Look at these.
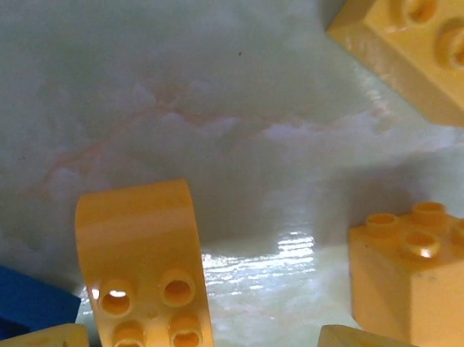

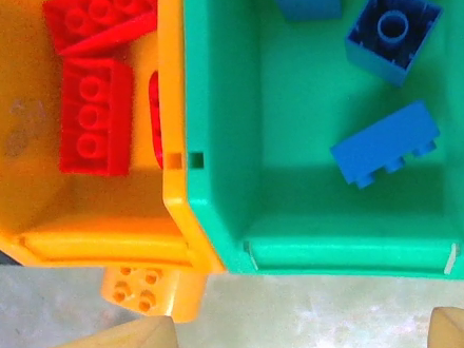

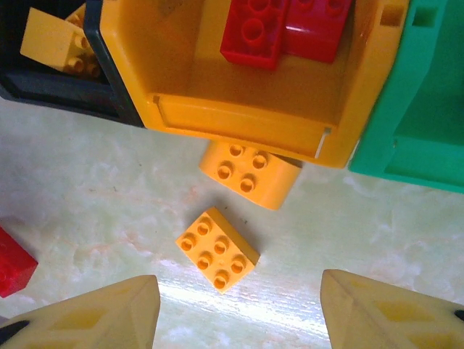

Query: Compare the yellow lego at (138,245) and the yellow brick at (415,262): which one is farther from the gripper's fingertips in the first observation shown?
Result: The yellow brick
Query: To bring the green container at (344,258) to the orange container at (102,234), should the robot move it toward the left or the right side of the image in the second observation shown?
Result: Left
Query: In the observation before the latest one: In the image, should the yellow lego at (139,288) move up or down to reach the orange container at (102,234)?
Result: Up
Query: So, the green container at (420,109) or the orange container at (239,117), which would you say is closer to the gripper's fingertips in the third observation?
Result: The orange container
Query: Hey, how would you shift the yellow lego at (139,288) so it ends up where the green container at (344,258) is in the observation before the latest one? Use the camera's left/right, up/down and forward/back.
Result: Right: 0.111 m, up: 0.026 m and back: 0.040 m
